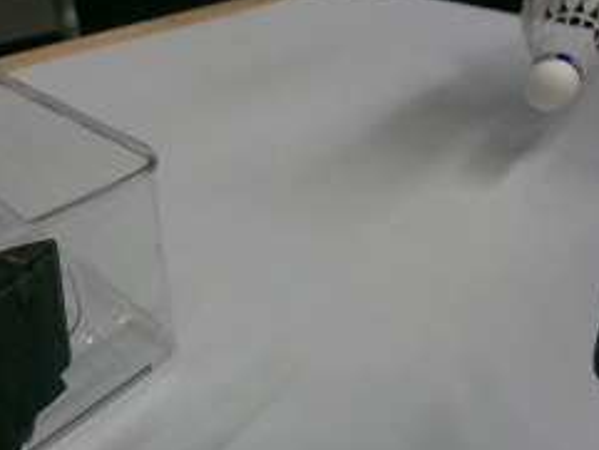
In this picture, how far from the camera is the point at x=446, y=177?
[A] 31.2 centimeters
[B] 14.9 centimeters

A

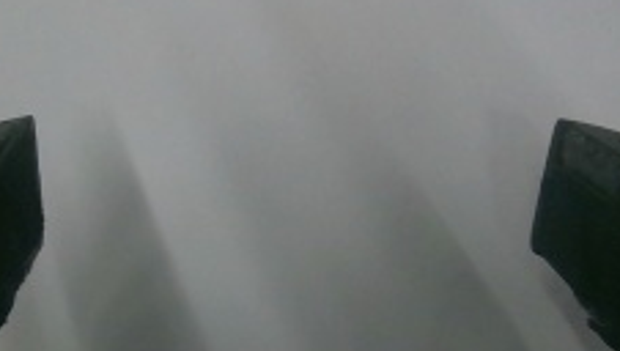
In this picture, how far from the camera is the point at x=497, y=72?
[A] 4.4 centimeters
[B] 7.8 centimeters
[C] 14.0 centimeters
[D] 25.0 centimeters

C

